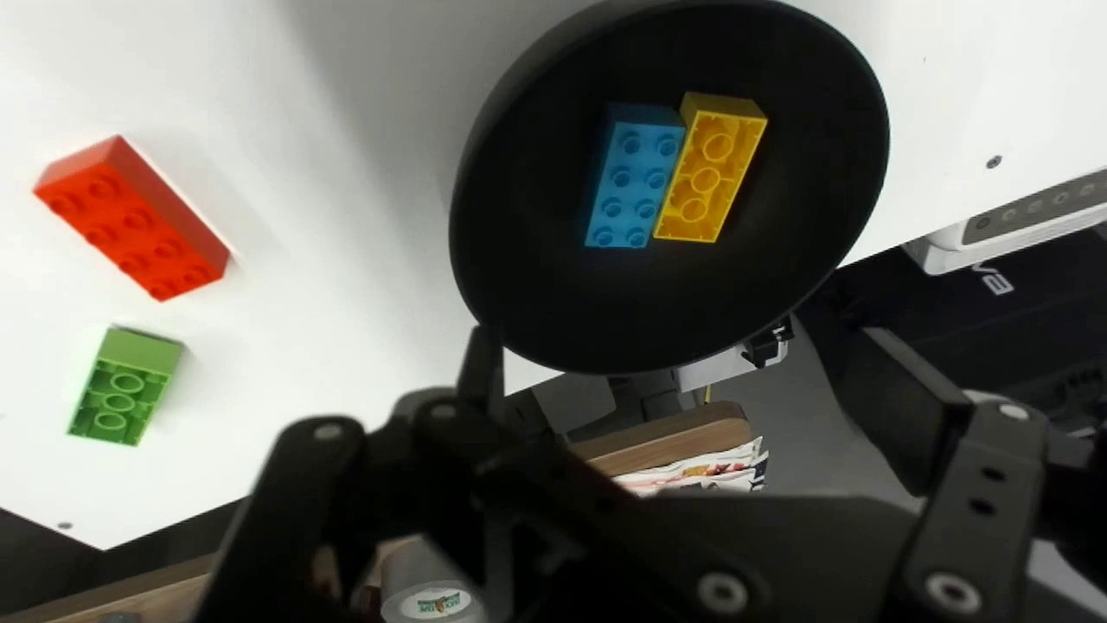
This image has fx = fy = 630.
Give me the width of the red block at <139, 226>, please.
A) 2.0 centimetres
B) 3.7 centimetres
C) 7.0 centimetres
B
